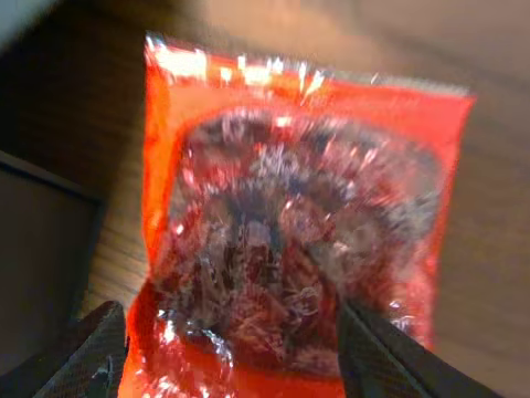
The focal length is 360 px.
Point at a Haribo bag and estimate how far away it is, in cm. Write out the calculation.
Position in the image: (301, 154)
Endpoints: (142, 217), (440, 239)
Apparent span = sqrt((440 - 142)^2 + (239 - 217)^2) = 299 px
Physical span ≈ 9.0 cm
Distance from the camera = focal length * physical span / apparent span = 360 * 9.0 / 299 = 10.8 cm
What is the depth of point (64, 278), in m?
0.130
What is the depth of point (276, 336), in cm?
10.0
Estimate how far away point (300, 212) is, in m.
0.105
